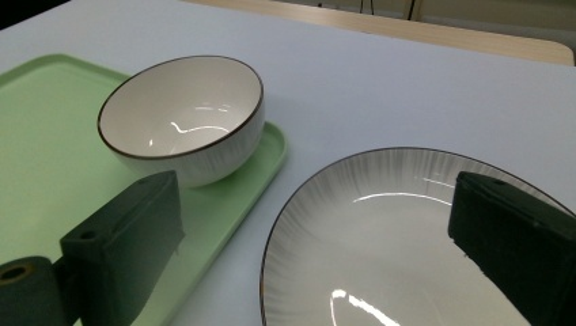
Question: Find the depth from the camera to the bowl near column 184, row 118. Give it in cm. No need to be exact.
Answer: 26

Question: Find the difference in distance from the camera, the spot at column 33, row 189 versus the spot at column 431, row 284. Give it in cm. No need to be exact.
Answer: 7

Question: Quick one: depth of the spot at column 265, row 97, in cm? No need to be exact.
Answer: 31

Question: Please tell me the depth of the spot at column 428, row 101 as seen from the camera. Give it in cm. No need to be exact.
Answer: 29

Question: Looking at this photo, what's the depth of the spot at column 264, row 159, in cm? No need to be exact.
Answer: 25

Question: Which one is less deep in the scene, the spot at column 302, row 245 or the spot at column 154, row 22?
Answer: spot at column 302, row 245

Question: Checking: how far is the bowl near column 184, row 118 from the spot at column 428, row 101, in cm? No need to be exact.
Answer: 23

